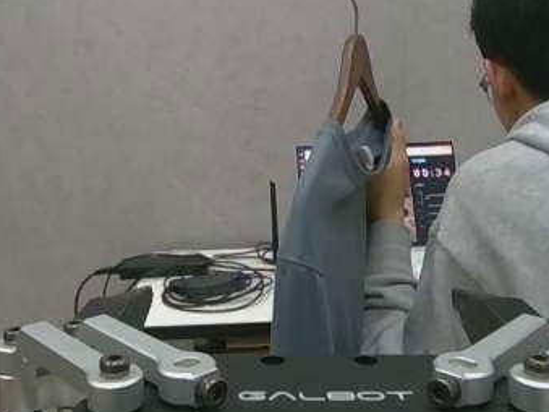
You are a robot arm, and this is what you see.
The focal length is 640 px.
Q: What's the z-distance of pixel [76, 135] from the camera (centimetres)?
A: 152.0 cm.
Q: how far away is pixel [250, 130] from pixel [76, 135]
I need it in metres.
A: 0.417 m.
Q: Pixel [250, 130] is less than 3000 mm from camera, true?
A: Yes.
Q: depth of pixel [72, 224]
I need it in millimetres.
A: 1556 mm.
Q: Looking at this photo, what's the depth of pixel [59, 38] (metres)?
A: 1.478 m.
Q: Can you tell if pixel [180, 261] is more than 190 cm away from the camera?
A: No.
